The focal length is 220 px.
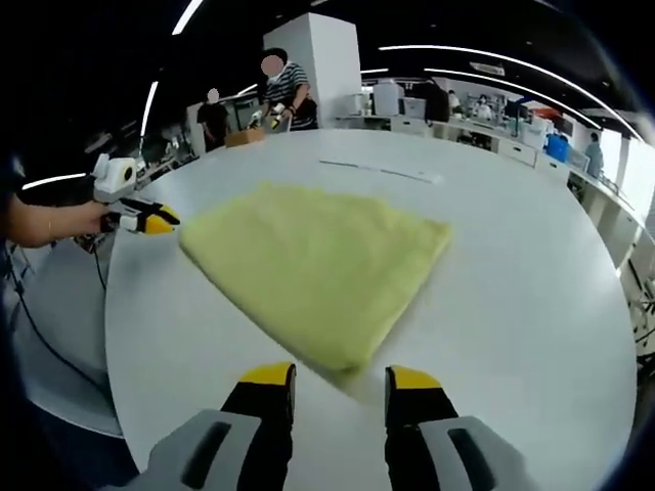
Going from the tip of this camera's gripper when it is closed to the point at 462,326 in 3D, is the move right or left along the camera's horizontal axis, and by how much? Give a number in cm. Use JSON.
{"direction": "right", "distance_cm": 8.1}

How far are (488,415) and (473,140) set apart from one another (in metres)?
4.817

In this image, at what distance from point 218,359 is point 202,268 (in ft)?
0.423

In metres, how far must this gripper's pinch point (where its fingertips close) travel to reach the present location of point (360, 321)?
0.029

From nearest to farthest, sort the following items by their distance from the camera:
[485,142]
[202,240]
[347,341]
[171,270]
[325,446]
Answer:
[325,446], [347,341], [171,270], [202,240], [485,142]

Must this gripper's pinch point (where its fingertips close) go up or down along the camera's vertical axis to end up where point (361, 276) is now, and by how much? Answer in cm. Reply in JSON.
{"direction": "up", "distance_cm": 4.4}

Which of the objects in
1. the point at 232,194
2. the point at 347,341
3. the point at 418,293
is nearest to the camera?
the point at 347,341

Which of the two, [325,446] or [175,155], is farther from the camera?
[175,155]

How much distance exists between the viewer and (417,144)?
2.030 feet

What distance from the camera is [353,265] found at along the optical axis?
19.3 cm

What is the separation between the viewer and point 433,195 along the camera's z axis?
0.310 metres

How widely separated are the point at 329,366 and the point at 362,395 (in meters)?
0.030

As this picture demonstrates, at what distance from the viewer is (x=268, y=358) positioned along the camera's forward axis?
139 mm

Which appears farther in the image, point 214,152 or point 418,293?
point 214,152

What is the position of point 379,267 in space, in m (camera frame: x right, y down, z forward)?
(0.037, 0.004, 0.186)

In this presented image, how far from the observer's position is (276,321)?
6.33 inches

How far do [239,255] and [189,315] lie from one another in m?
0.090

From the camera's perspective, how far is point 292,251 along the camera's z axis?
8.72 inches

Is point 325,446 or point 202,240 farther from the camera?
point 202,240

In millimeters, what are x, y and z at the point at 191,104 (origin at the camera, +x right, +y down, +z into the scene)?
(-3604, -3967, 3384)

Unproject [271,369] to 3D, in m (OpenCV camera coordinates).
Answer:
(-0.032, 0.052, 0.095)

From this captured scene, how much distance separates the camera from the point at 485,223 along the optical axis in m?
0.241

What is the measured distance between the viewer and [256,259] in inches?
8.67

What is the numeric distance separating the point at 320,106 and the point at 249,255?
2.826m

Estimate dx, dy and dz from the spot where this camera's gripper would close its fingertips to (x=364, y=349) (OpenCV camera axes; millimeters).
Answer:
(8, 2, 9)

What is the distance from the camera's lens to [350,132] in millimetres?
876

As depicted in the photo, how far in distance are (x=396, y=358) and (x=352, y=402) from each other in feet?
0.134
